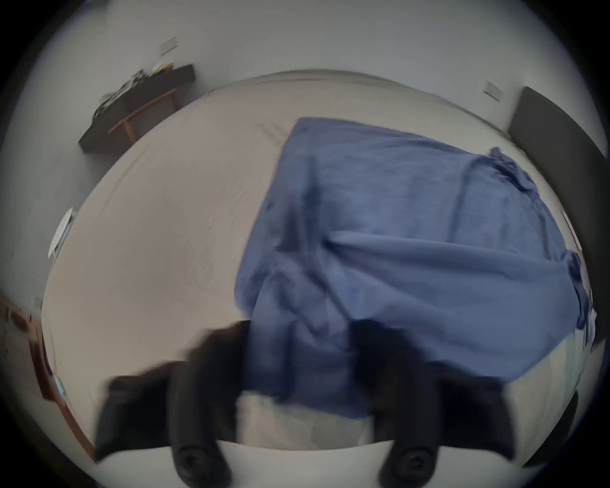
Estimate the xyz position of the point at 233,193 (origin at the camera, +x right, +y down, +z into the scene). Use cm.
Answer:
(-7.6, -5.4, 17.5)

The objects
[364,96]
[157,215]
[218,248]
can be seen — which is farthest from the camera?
[364,96]

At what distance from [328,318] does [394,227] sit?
9.3 centimetres

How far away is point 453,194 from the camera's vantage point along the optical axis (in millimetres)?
171

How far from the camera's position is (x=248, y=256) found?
136 mm

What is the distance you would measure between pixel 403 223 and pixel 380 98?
0.500 m

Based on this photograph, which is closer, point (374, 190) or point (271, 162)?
point (374, 190)

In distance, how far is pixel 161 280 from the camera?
12.6 cm

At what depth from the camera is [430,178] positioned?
186mm

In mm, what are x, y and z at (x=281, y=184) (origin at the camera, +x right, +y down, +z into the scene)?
(-24, -61, 175)

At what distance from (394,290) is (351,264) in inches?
1.78

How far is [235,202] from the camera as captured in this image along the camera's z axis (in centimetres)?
16.8

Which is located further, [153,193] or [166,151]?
[166,151]

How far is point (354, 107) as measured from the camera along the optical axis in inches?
12.67

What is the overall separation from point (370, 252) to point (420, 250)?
50 millimetres

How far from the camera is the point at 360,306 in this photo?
13.3cm

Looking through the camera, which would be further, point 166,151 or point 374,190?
point 166,151

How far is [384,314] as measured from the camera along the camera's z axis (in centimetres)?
13.0

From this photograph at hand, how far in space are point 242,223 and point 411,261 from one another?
15.9 centimetres

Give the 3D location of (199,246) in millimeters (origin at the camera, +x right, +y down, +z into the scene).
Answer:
(-93, 2, 143)

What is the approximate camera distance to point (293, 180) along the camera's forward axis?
0.183 metres

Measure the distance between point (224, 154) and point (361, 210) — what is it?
0.670ft

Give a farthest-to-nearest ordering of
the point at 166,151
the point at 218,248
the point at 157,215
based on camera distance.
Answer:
the point at 166,151, the point at 157,215, the point at 218,248
